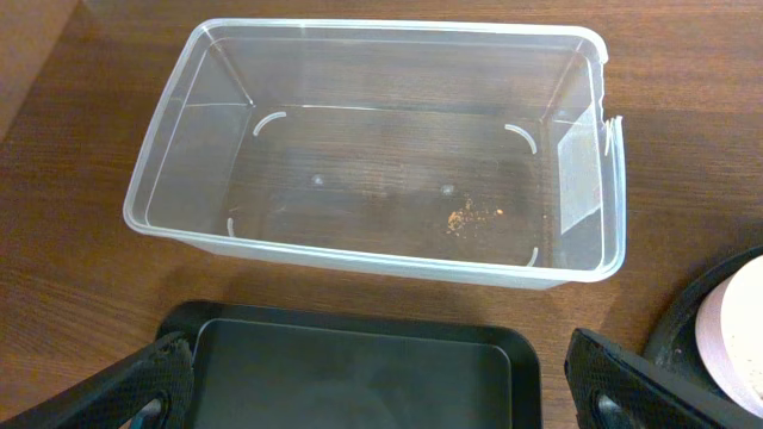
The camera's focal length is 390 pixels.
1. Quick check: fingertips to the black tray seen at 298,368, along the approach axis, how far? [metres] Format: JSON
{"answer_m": 0.145}
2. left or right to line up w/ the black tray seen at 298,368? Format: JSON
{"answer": "left"}
